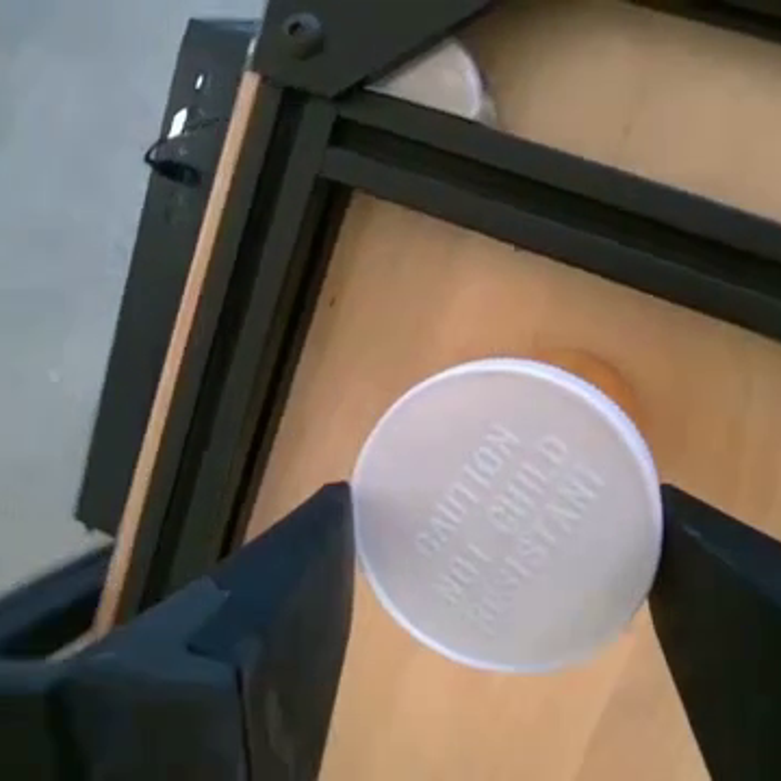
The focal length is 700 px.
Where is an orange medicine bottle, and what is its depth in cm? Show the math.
Pixel: (506, 534)
Opposite edges: (507, 359), (507, 671)
Size in pixels = 671 - 359 = 312 px
True size ≈ 4.4 cm
Depth = focal length * true size / size in pixels = 700 * 4.4 / 312 = 9.9 cm
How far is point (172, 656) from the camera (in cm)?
5.5
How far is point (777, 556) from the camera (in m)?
0.07
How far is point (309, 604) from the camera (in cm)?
7.5
